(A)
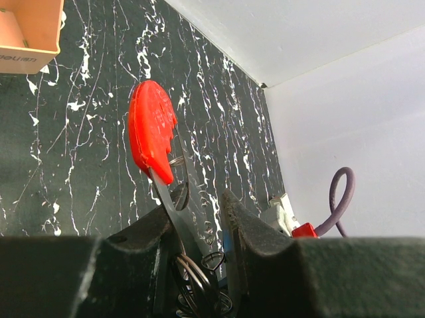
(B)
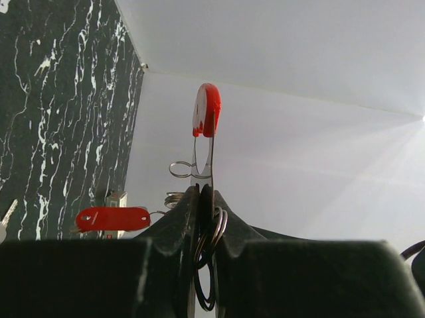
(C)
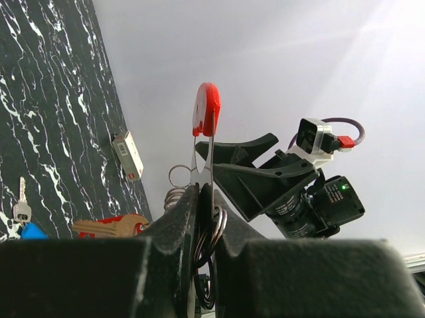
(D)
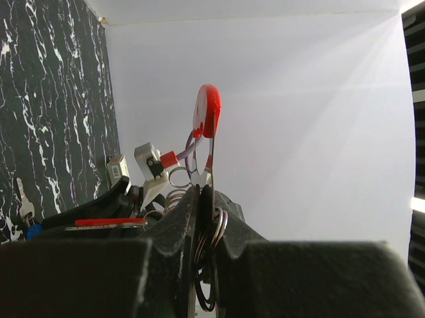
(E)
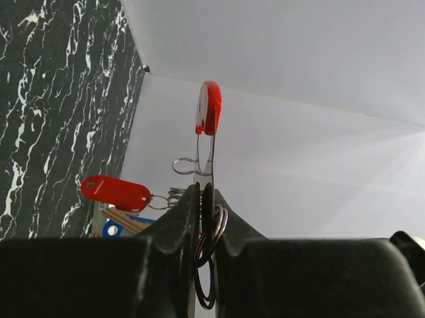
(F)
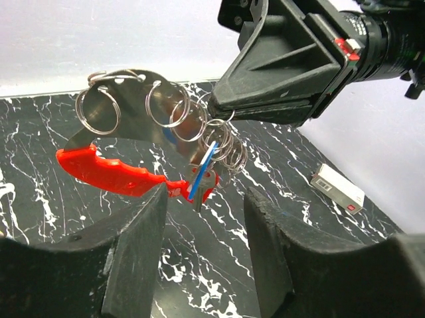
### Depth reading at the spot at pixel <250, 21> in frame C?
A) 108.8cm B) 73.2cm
B

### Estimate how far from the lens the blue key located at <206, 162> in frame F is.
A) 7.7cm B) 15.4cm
B

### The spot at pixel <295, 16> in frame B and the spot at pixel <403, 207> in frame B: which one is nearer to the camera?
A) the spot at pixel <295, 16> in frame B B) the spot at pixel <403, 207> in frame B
A

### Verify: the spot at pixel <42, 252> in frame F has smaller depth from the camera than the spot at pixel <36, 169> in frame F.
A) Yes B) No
A

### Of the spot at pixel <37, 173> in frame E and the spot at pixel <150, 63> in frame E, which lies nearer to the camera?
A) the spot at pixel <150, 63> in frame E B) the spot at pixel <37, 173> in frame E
B

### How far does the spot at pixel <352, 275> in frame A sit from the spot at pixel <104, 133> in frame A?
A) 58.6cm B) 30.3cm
B

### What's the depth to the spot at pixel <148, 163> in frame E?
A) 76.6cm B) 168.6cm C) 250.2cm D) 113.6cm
A

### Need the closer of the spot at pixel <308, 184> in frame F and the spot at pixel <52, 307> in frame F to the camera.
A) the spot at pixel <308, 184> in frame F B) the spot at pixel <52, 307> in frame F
B

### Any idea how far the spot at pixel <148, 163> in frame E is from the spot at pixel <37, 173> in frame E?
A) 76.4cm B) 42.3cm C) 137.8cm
B

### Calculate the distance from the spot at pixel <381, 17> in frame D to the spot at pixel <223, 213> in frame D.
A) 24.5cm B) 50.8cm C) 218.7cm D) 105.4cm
D

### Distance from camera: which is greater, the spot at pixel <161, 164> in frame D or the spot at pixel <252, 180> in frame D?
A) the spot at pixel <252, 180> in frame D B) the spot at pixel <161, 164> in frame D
A

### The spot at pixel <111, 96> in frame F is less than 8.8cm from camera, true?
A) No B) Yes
A

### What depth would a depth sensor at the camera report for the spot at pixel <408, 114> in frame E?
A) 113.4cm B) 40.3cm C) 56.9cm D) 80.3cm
D

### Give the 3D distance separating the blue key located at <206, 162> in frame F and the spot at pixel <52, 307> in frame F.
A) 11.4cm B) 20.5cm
A

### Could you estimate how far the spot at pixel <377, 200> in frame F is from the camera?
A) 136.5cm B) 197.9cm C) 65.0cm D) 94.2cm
C

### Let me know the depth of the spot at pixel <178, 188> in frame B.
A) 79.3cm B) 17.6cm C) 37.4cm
A

